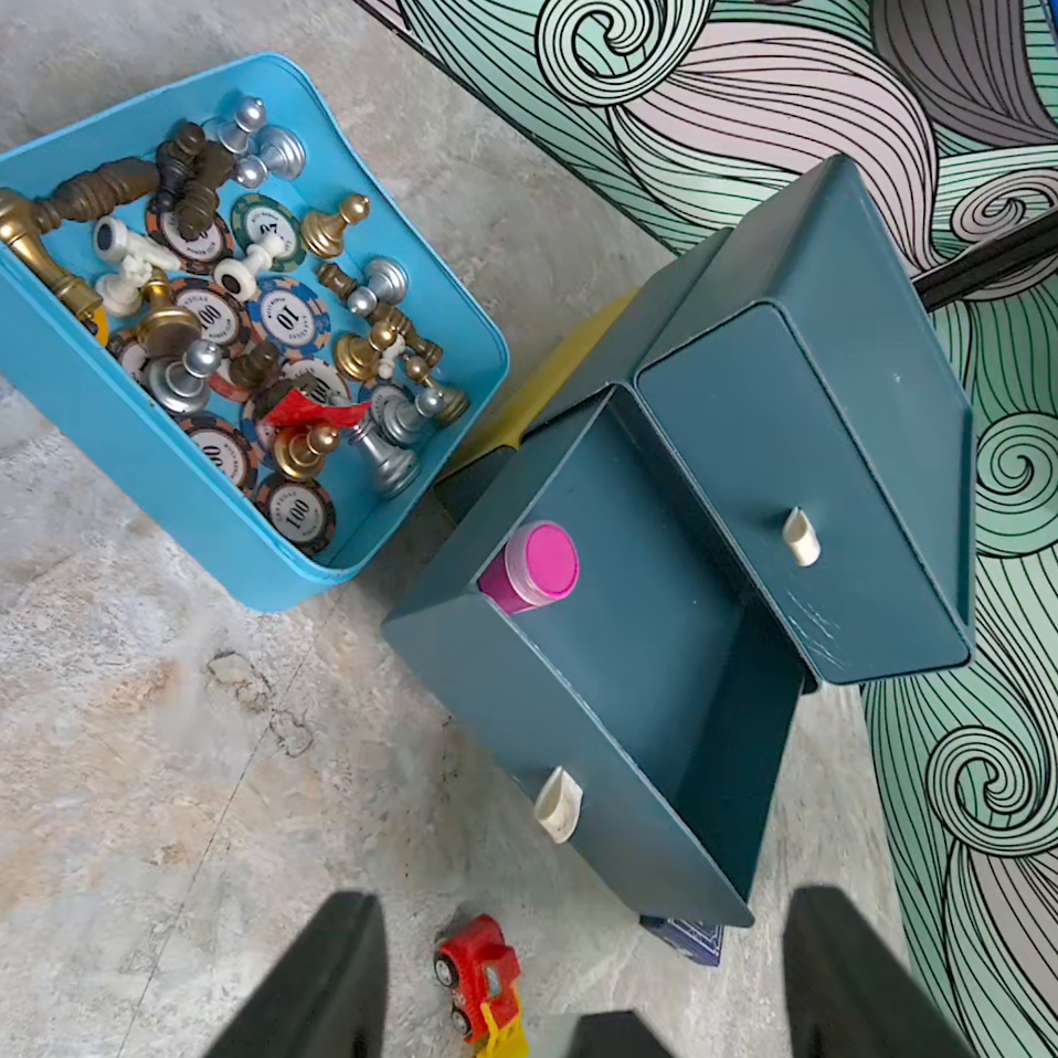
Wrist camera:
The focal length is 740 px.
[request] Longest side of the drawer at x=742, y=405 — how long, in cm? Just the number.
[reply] 18.2
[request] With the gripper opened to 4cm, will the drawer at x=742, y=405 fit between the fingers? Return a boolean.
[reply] false
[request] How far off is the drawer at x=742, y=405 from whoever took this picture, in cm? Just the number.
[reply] 31.2
